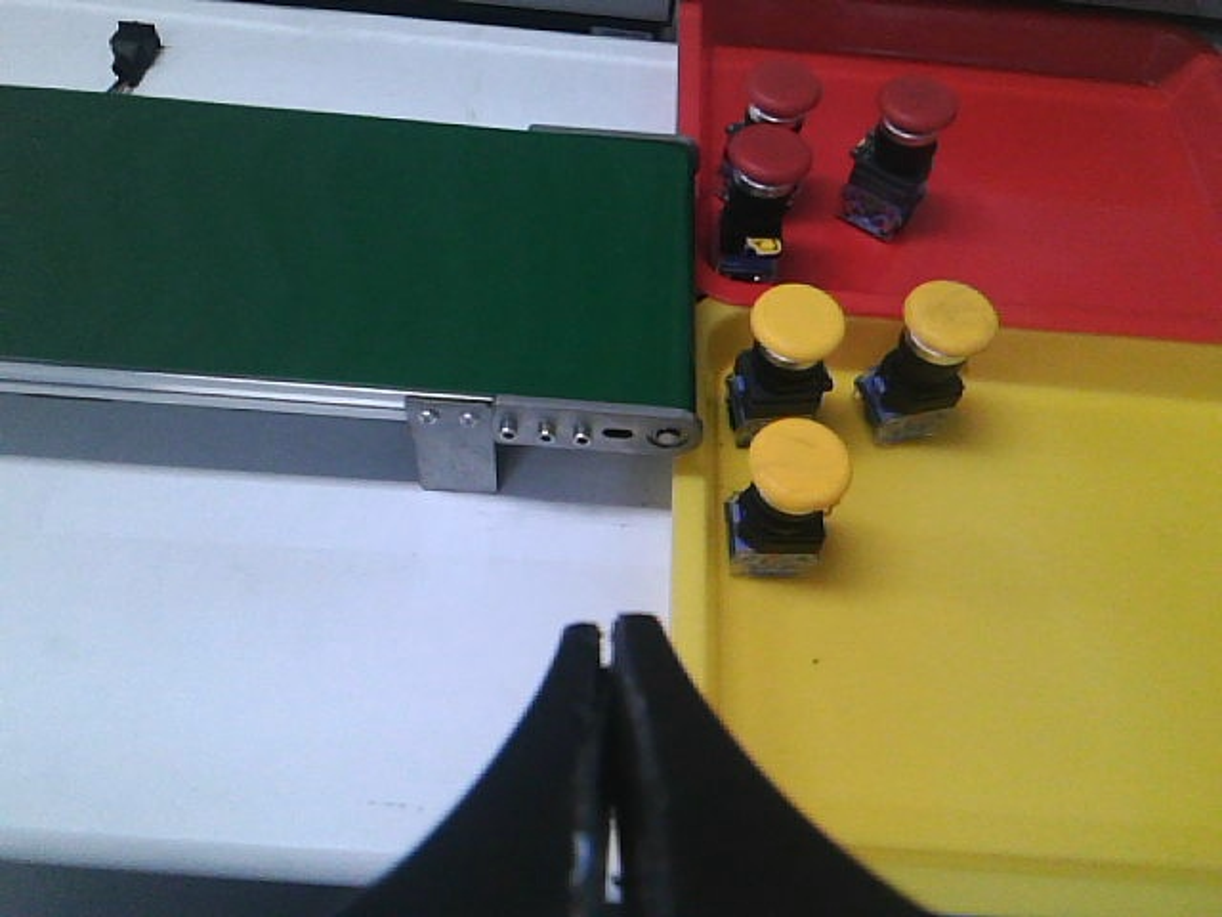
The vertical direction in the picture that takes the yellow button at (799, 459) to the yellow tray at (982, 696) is down.
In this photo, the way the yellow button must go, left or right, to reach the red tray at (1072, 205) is right.
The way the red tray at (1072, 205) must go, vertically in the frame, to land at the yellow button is down.
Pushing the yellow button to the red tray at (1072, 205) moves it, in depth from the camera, farther
